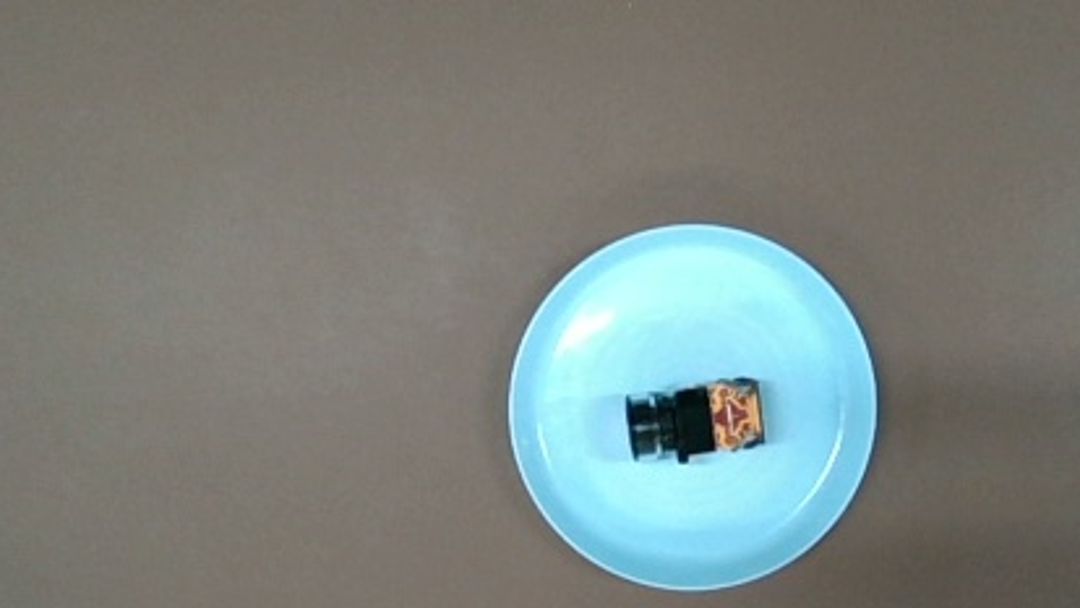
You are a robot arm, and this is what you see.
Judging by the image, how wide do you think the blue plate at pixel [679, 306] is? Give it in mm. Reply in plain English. Width-wise, the blue plate at pixel [679, 306] comes in at 186 mm.
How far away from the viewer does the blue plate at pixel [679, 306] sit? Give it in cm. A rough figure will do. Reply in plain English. The estimated depth of the blue plate at pixel [679, 306] from the camera is 52 cm.
